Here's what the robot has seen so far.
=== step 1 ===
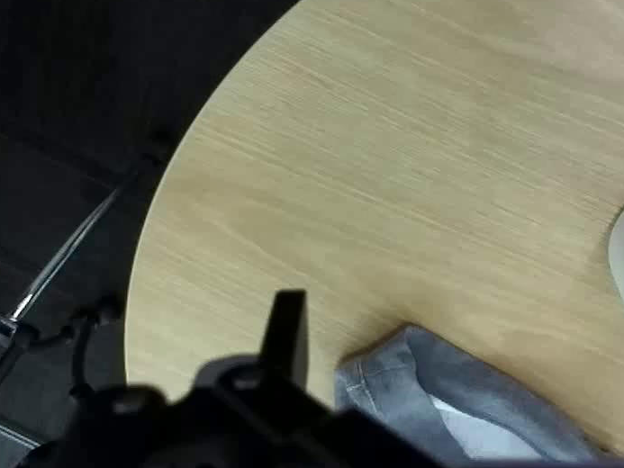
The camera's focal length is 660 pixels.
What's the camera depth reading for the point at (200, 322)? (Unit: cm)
From the lens, the point at (200, 322) is about 55.9 centimetres away.

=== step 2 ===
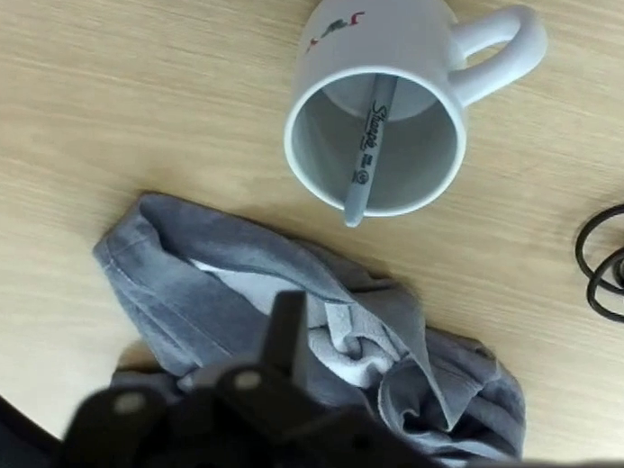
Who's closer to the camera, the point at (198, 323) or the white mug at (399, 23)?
For the point at (198, 323) versus the white mug at (399, 23), closer to the camera is the white mug at (399, 23).

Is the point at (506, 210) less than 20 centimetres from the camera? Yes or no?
no

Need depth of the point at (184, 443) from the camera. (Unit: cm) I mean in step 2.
The camera sees the point at (184, 443) at a depth of 11.2 centimetres.

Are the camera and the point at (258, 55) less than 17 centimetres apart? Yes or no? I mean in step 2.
no

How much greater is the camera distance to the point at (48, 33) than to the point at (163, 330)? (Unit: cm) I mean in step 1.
The point at (48, 33) sits deeper in the scene than the point at (163, 330), by 82.4 centimetres.

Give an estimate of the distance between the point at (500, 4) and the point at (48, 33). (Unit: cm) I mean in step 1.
distance from the point at (500, 4) to the point at (48, 33) is roughly 121.9 centimetres

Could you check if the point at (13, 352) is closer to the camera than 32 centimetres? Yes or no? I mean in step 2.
no

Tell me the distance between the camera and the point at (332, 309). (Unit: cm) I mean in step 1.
The range from the camera to the point at (332, 309) is 52.0 centimetres.

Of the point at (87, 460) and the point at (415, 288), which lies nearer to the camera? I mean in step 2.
Between the point at (87, 460) and the point at (415, 288), the one closer to the camera is the point at (87, 460).

